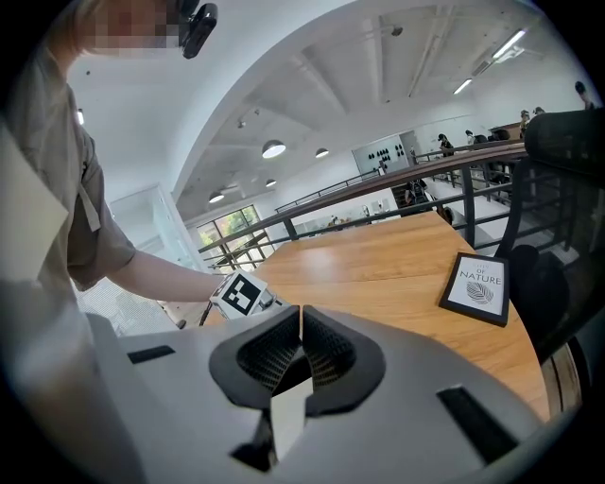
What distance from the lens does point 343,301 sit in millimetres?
375

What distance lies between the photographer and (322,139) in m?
5.46

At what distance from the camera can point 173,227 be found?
1.99m

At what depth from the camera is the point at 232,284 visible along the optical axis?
0.22 metres

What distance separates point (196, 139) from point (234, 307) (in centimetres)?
188.5

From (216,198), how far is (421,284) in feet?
17.42

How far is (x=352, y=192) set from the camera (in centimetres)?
85.2

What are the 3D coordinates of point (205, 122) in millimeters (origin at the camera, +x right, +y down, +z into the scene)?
(-961, -1161, 1019)

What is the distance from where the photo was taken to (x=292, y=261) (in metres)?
0.76

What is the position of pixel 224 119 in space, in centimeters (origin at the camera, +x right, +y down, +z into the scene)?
(-79.8, -122.7, 110.3)

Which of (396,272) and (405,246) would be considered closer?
(396,272)

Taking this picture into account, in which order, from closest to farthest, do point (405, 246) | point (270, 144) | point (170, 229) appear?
point (405, 246) → point (170, 229) → point (270, 144)

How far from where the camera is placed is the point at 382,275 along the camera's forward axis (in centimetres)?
39.5

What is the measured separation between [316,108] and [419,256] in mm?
5283

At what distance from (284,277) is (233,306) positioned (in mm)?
438

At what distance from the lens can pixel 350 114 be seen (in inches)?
175.64

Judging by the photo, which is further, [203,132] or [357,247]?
[203,132]

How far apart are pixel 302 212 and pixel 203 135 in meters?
1.43

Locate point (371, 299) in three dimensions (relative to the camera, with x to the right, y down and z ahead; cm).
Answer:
(18.1, 15.9, 34.0)

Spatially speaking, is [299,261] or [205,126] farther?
[205,126]

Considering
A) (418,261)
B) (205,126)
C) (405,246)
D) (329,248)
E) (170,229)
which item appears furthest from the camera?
(170,229)

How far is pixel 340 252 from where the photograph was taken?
62.4 cm

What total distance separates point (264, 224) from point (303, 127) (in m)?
4.99
